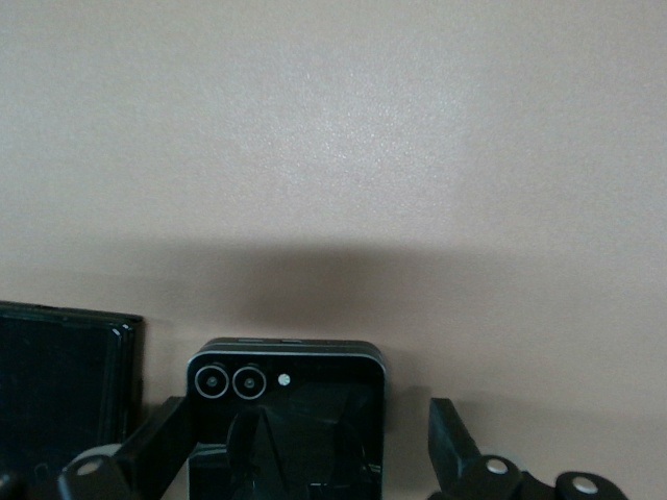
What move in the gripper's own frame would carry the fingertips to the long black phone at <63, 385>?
8.9 centimetres left, 1.6 centimetres up, 1.8 centimetres back.
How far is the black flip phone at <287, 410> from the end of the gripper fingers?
2.5 centimetres.
